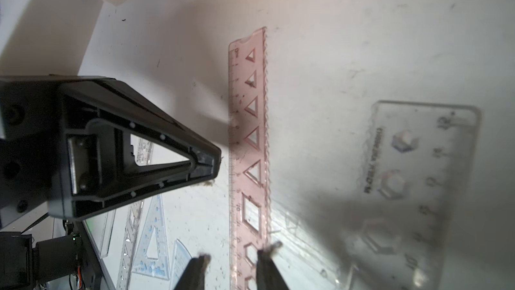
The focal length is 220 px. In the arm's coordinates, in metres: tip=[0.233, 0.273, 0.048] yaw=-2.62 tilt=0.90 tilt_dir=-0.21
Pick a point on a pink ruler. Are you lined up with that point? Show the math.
Pink ruler: at (249, 153)
Spot straight below the gripper: (277, 244)
Offset right in the image: about -0.018 m
Offset up in the image: about 0.049 m
Image right, in the arm's axes = (cos(yaw), sin(yaw)) = (cos(-2.62), sin(-2.62)) = (-0.867, -0.498)
Image up, in the arm's axes = (-sin(yaw), cos(yaw)) = (0.498, -0.867)
Move = offset right * image right + offset up * image up = -0.018 * (-0.867, -0.498) + 0.049 * (0.498, -0.867) = (0.040, -0.034) m
New position = tip + move = (0.233, 0.273) + (0.040, -0.034) = (0.273, 0.239) m
Distance to move = sqrt(0.040^2 + (-0.034)^2) = 0.052 m
Lined up (within 0.02 m)? 0.052 >= 0.02, so no
